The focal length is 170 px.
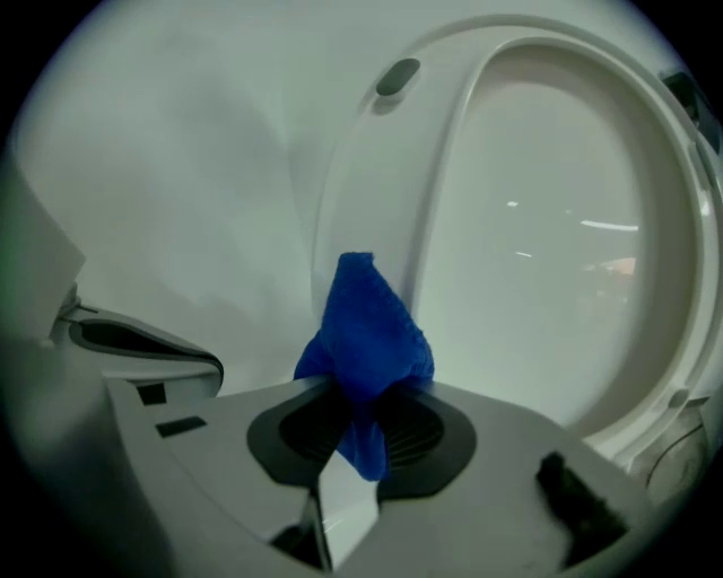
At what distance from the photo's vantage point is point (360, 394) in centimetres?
8.7

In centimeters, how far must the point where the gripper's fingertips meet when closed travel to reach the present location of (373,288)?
5.4

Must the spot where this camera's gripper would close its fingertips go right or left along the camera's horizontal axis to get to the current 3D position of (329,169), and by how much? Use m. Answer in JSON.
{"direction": "left", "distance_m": 0.083}

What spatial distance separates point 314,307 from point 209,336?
37.5 centimetres

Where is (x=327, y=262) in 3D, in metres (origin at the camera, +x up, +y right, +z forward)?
(0.079, -0.115, 0.536)

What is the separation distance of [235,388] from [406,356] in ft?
2.063

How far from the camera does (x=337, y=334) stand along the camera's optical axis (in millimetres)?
98

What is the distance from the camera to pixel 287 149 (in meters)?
0.423

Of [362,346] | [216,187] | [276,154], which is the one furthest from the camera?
[276,154]

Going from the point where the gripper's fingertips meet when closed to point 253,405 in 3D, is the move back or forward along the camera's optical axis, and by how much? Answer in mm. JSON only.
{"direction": "back", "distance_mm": 55}

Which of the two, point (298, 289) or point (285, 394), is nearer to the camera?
point (285, 394)

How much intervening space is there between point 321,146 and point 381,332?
0.513 m

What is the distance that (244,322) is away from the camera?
0.445 meters

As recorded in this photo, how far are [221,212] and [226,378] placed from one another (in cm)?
47.9

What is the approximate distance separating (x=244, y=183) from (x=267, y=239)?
0.563 ft

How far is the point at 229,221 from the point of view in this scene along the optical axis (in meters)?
0.360

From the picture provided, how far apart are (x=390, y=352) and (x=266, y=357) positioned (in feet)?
1.944

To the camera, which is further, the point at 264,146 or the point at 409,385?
the point at 264,146

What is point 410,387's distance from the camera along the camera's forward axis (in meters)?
0.078

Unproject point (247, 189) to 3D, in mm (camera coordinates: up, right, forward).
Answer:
(266, -311, 374)

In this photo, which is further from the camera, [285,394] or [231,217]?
[231,217]

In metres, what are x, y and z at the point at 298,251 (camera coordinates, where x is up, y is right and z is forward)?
(0.124, -0.220, 0.559)

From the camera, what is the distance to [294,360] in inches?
24.71

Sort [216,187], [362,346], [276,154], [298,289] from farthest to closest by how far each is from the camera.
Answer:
[298,289]
[276,154]
[216,187]
[362,346]

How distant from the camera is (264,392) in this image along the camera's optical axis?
0.212 ft

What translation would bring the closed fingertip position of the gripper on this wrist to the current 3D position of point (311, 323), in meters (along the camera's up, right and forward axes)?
(-0.095, -0.204, 0.565)

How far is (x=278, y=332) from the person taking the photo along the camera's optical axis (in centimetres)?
55.1
